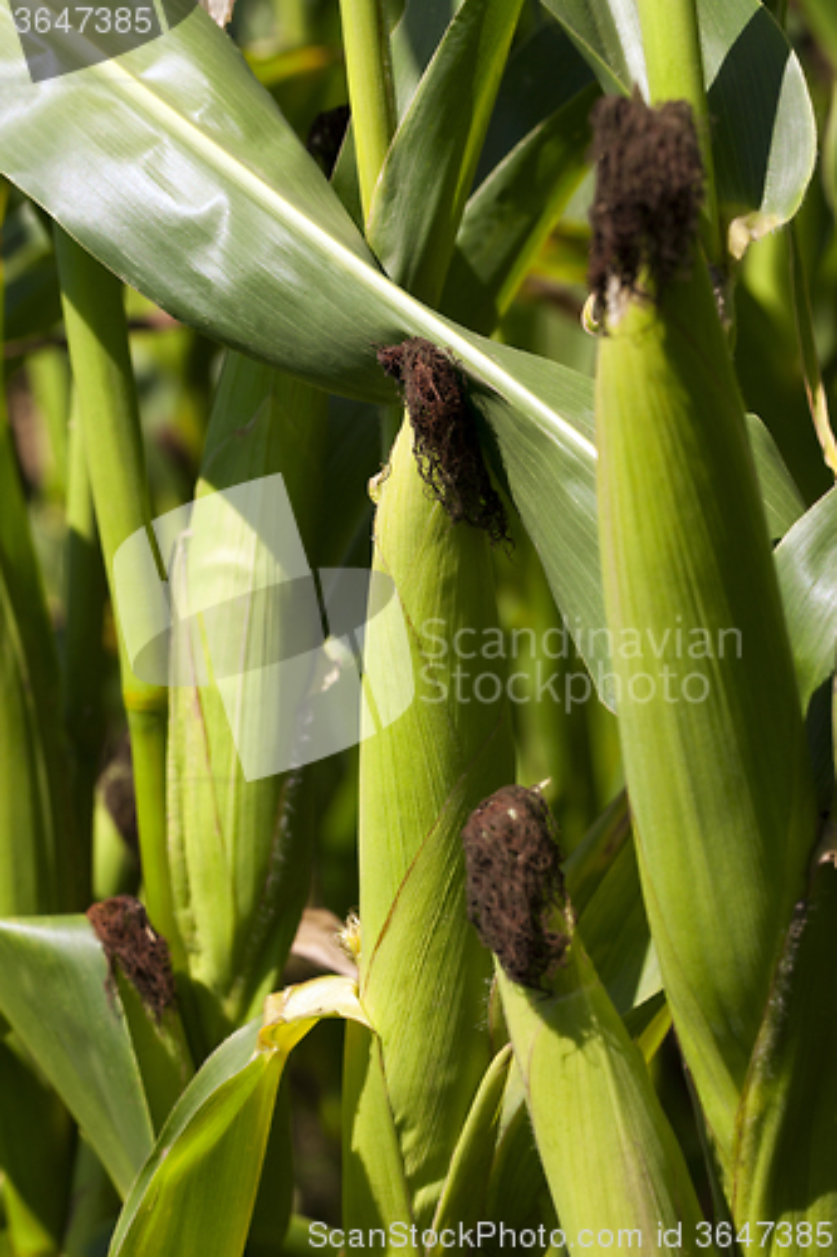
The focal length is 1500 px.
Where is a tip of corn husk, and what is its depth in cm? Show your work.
Location: (642, 199)
Edges: (614, 323), (652, 109)
Apparent span = sqrt((652 - 614)^2 + (323 - 109)^2) = 217 px
Real span ≈ 5.3 cm
Distance = focal length * real span / apparent span = 1500 * 5.3 / 217 = 36.6 cm
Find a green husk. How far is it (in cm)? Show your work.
Location: (702, 682)
Edges: (672, 282), (725, 1165)
Apparent span = sqrt((725 - 672)^2 + (1165 - 282)^2) = 885 px
Real span ≈ 23.4 cm
Distance = focal length * real span / apparent span = 1500 * 23.4 / 885 = 39.7 cm
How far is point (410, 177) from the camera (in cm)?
50.4
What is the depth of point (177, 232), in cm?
49.9
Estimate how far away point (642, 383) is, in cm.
37.6
